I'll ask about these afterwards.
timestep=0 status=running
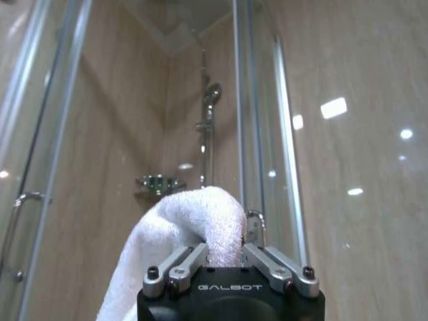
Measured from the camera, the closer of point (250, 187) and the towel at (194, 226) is the towel at (194, 226).
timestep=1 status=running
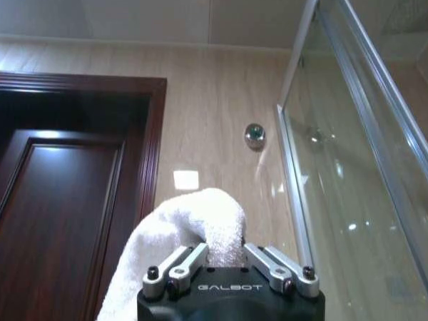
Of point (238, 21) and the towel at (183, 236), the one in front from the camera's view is the towel at (183, 236).
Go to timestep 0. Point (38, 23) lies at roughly one hundred one centimetres from the camera.
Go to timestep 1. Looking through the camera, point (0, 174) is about ninety-three centimetres away.
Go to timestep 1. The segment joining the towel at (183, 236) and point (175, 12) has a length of one hundred eight centimetres.
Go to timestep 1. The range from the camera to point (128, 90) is one hundred three centimetres.
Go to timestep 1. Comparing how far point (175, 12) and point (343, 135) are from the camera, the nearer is point (343, 135).
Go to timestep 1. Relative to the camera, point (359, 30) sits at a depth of fifty-seven centimetres.
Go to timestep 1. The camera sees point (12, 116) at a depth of one hundred four centimetres.
